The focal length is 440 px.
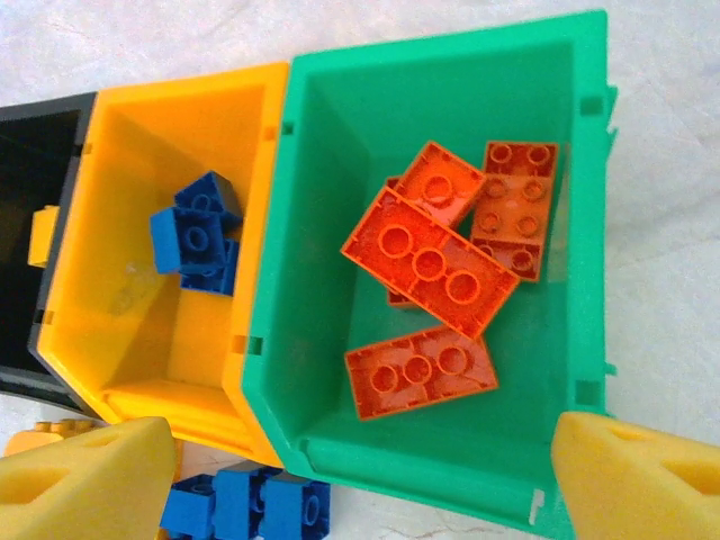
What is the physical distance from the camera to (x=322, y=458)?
18.3cm

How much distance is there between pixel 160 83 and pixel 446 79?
0.142 m

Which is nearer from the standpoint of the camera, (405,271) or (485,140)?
(405,271)

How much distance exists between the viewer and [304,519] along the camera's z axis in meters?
0.204

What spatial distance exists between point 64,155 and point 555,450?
13.58 inches

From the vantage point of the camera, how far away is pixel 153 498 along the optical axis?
8.5 cm

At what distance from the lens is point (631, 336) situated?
18.9 centimetres

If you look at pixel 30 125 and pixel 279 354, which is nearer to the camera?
pixel 279 354

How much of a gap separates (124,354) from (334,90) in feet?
0.594

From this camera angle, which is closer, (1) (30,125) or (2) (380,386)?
(2) (380,386)

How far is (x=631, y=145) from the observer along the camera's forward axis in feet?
0.668

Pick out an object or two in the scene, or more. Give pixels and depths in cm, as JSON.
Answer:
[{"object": "green bin", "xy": [584, 225], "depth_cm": 13.3}, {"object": "orange bricks", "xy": [429, 263], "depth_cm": 17.3}]

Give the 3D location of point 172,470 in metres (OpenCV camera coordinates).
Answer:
(-0.039, 0.043, 0.094)

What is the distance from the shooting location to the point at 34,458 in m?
0.072

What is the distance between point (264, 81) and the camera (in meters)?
0.193

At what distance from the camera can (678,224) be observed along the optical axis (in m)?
0.191

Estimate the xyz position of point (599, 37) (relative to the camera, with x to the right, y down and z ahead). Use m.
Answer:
(0.079, -0.076, 0.142)

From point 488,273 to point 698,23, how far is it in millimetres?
161
